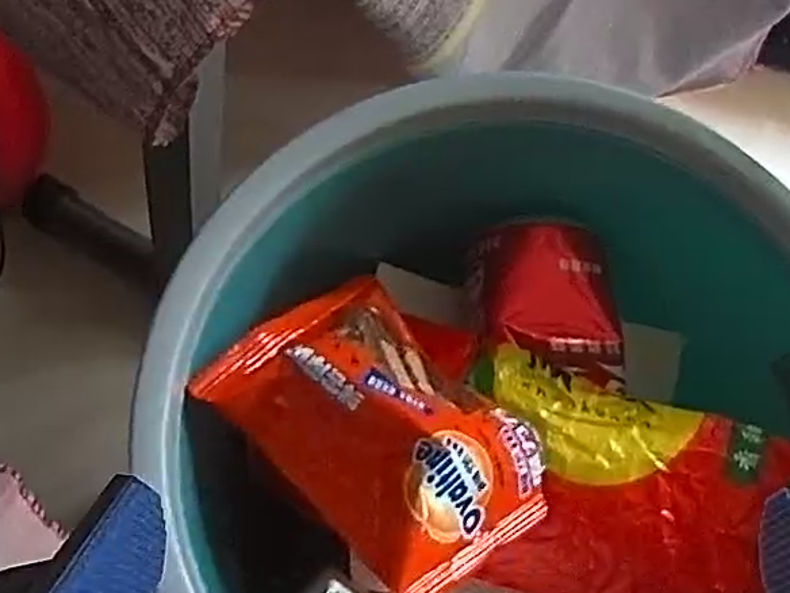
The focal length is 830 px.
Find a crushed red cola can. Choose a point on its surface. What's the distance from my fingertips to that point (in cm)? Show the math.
Where the fingertips would meet: at (453, 486), depth ≈ 13.1 cm
Crushed red cola can: at (536, 279), depth ≈ 29.4 cm
Forward = object depth - fingertip depth = 29.4 - 13.1 = 16.3 cm
Right of the fingertips ≈ 2.9 cm
Down from the fingertips ≈ -3.1 cm
Distance = √(forward² + right² + down²) = √(16.3² + 2.9² + (-3.1)²) = 16.8 cm
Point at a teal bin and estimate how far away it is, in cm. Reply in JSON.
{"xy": [717, 255], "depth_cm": 29.1}
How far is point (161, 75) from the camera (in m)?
0.258
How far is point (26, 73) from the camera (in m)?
0.604
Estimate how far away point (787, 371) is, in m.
0.284
